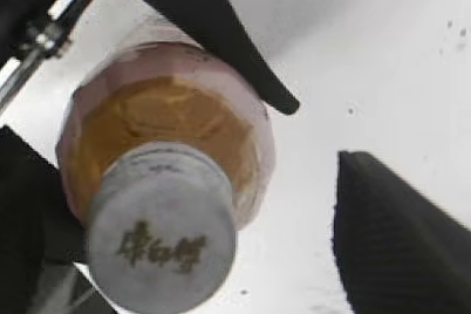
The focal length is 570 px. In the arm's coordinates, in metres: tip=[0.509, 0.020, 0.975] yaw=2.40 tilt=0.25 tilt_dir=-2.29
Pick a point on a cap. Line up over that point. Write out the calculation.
Cap: pixel (161, 246)
Going straight down, the gripper lands at: (191, 198)
Offset right in the image ≈ -0.006 m
Offset up in the image ≈ -0.005 m
Image right, in the arm's axes = (cos(yaw), sin(yaw)) = (cos(2.40), sin(2.40)) = (-0.737, 0.675)
Image up, in the arm's axes = (-sin(yaw), cos(yaw)) = (-0.675, -0.737)
Move = offset right × image right + offset up × image up = -0.006 × (-0.737, 0.675) + (-0.005) × (-0.675, -0.737) = (0.008, 0.000) m
New position = tip + move = (0.509, 0.020) + (0.008, 0.000) = (0.517, 0.020) m
Distance to move = √(0.008² + 0.000²) = 0.008 m
Lined up already (within 0.02 m)? 0.008 < 0.02, so yes
